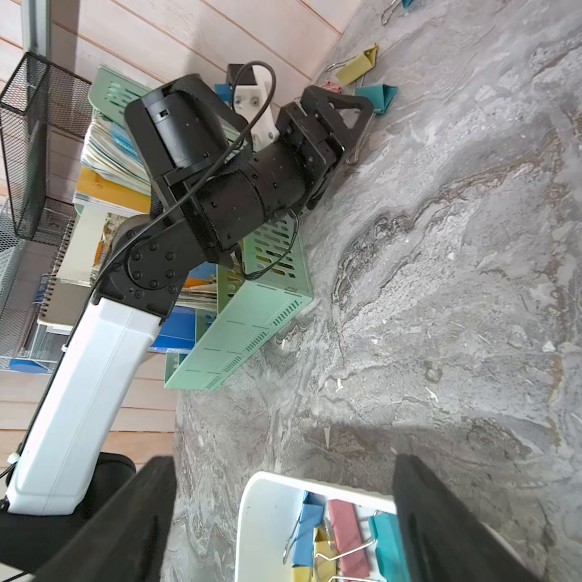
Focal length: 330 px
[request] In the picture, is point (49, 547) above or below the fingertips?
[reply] below
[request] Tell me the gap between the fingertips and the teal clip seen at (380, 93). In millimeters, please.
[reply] 356 millimetres
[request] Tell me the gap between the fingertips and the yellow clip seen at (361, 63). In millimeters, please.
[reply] 420 millimetres
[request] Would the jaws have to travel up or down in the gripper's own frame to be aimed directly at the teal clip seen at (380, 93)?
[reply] up
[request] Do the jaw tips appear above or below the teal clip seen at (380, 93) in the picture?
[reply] below
